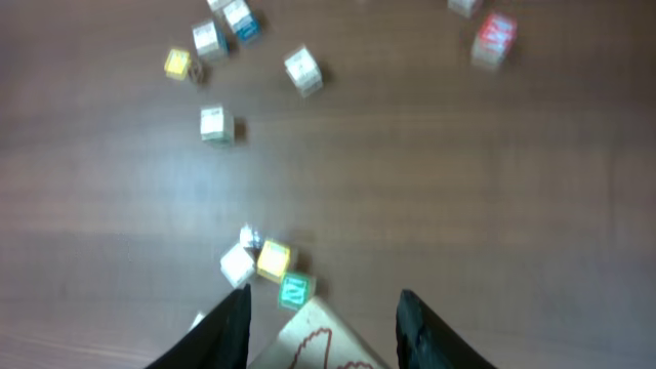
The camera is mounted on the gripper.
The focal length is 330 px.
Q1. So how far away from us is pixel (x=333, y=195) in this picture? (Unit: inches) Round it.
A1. 15

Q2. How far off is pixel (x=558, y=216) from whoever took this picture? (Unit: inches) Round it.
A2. 13

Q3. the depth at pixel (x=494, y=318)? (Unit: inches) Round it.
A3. 12

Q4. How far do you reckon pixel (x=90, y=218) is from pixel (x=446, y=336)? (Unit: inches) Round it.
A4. 20

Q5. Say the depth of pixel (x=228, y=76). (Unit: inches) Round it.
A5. 17

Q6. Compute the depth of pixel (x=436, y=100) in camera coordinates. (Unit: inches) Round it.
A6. 15

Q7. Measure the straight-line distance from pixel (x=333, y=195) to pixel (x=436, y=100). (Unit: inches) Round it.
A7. 6

